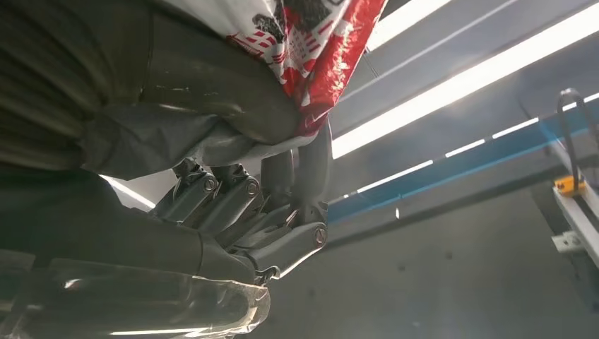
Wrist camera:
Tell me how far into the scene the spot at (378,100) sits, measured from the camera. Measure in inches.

Relative to the camera, the spot at (378,100) sits at a depth of 99.2 in.

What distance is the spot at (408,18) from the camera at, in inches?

The depth of the spot at (408,18) is 89.0 in.

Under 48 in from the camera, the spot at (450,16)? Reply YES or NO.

NO

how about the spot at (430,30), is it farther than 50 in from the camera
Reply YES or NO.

YES

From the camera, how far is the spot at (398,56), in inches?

The range from the camera to the spot at (398,56) is 93.2 in.

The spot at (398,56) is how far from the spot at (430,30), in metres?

A straight line from the spot at (430,30) to the spot at (398,56) would be 0.277 m long.

